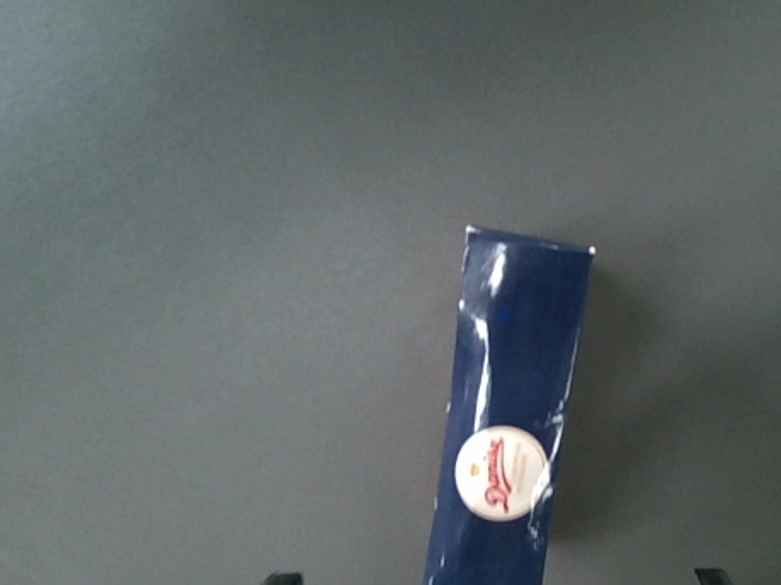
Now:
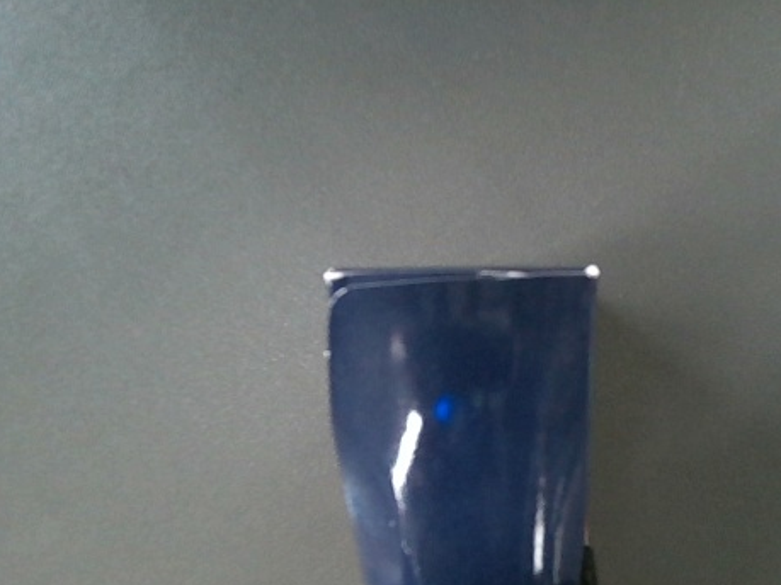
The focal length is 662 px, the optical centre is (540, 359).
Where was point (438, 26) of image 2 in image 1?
[456, 72]
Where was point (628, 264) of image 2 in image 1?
[582, 234]
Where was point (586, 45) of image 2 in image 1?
[555, 86]
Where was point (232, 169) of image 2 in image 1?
[317, 167]
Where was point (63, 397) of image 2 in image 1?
[204, 321]
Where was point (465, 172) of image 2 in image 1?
[474, 171]
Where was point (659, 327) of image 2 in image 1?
[603, 276]
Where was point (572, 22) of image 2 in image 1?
[546, 71]
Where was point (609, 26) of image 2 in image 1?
[571, 73]
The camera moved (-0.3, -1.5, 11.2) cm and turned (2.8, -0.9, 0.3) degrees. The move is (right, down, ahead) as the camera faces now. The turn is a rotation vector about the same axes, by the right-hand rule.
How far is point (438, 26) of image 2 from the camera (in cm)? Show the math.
Match in image 1: (456, 72)
Lens distortion: small
Without the rotation = (456, 72) rotated by (-2.8, 0.9, -0.3) degrees = (467, 111)
Parallax in y = 111 − 26 = 85 px
Pixels from centre = 111 − 359 = -248 px
Depth = (focal length × move down − pixels from centre × move ahead) ÷ parallax = (662 × (-1.5) − (-248) × 11.2) ÷ 85 = (-993 − (-2777.6)) ÷ 85 = 1784.6 ÷ 85 = 21.0 cm
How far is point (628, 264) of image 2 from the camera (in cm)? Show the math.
Match in image 1: (582, 234)
Lens distortion: small
Without the rotation = (582, 234) rotated by (-2.8, 0.9, -0.3) degrees = (592, 267)
Parallax in x = 592 − 628 = -36 px
Pixels from centre = 592 − 540 = 52 px
Depth = (focal length × move right − pixels from centre × move ahead) ÷ parallax = (662 × (-0.3) − 52 × 11.2) ÷ (-36) = (-198.6 − 582.4) ÷ (-36) = -781 ÷ (-36) = 21.7 cm
